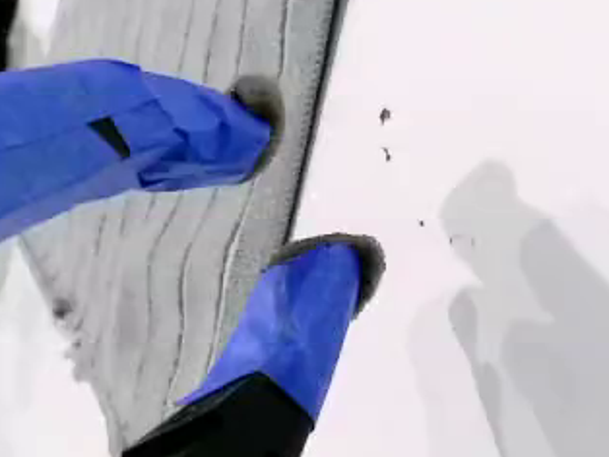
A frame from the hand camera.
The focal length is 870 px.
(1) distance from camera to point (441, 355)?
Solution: Approx. 6.0 inches
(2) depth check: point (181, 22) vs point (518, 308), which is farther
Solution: Point (181, 22)
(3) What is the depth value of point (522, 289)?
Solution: Approx. 5.3 inches
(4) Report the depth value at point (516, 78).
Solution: Approx. 5.5 inches
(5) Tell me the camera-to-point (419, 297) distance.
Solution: Approx. 6.3 inches
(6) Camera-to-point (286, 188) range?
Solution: Approx. 8.3 inches
